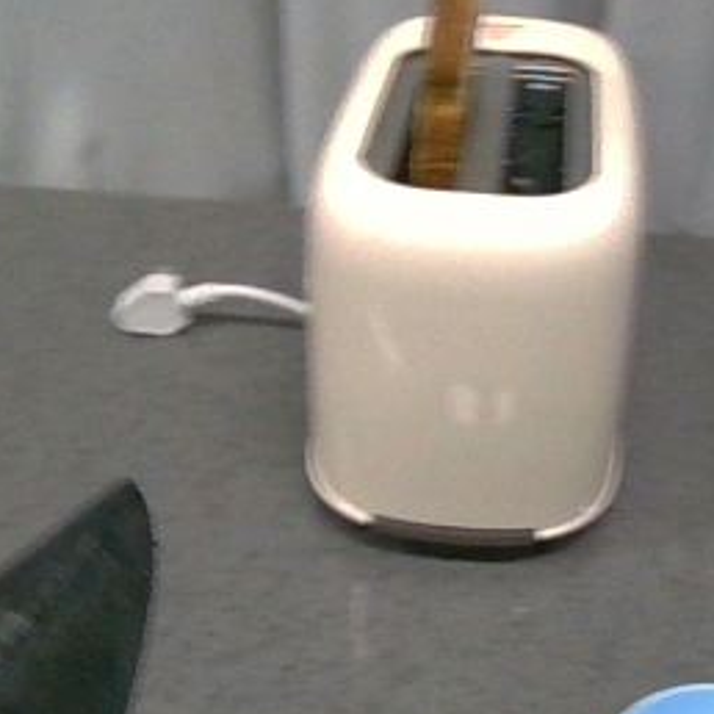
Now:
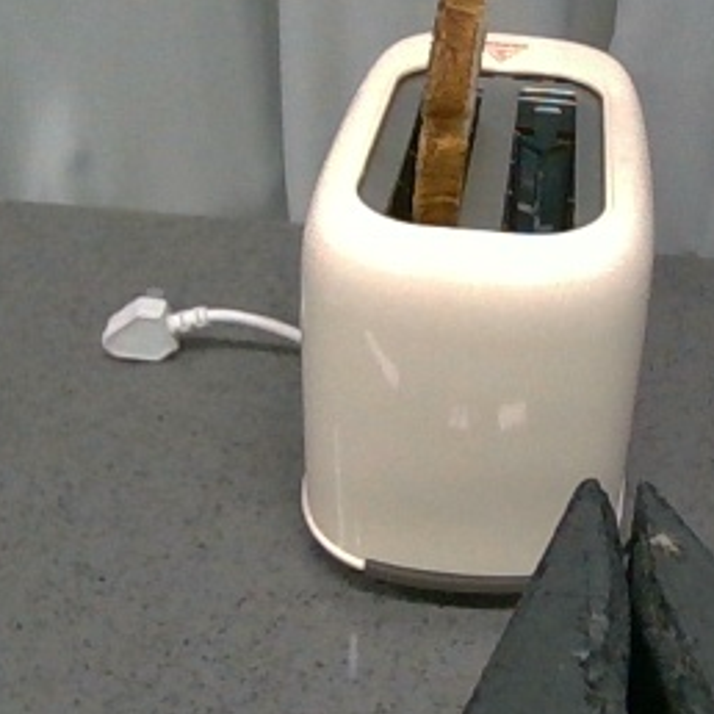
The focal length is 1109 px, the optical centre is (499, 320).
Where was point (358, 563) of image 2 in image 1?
[363, 517]
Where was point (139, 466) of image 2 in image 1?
[152, 433]
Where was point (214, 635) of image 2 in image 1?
[226, 587]
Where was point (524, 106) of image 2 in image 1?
[518, 83]
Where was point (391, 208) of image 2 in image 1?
[390, 175]
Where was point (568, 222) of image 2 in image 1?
[561, 187]
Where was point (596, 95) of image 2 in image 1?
[588, 71]
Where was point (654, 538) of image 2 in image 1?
on the gripper
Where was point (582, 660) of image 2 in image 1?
on the gripper
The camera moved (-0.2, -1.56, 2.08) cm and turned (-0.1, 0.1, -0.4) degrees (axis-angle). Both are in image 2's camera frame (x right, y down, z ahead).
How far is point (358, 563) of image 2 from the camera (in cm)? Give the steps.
In image 1: (363, 517)
Lens distortion: small
Corrected for the turn = (363, 517) rotated by (0.1, -0.1, 0.4) degrees = (360, 514)
Shift in y = 514 - 563 = -49 px
Pixels from centre = 514 - 320 = 194 px
Depth = (focal length · move down - pixels from centre · move ahead) / shift = (1109 · (-1.56) - 194 · 2.08) / (-49) = (-1730.04 - 403.52) / (-49) = -2133.56 / (-49) = 43.5 cm
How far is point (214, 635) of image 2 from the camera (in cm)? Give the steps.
In image 1: (226, 587)
Lens distortion: small
Corrected for the turn = (226, 587) rotated by (0.1, -0.1, 0.4) degrees = (222, 583)
Shift in y = 583 - 635 = -52 px
Pixels from centre = 583 - 320 = 263 px
Depth = (focal length · move down - pixels from centre · move ahead) / shift = (1109 · (-1.56) - 263 · 2.08) / (-52) = (-1730.04 - 547.04) / (-52) = -2277.08 / (-52) = 43.8 cm
